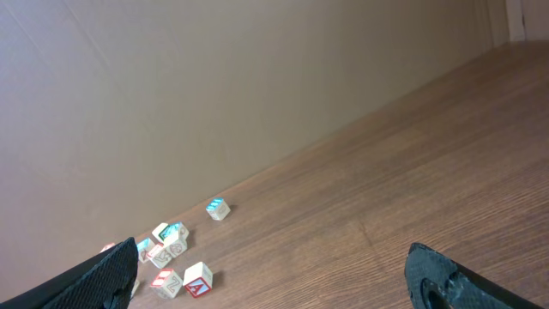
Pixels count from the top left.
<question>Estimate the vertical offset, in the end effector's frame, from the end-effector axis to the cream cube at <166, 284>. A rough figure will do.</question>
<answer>27 cm down</answer>
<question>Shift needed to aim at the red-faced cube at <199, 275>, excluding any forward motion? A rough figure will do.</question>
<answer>10 cm to the left and 24 cm down</answer>
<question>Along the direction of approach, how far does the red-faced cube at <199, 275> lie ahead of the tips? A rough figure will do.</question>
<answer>20 cm</answer>
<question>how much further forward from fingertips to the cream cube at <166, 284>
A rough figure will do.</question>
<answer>22 cm</answer>
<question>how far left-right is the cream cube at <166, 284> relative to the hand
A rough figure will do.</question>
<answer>16 cm to the left</answer>
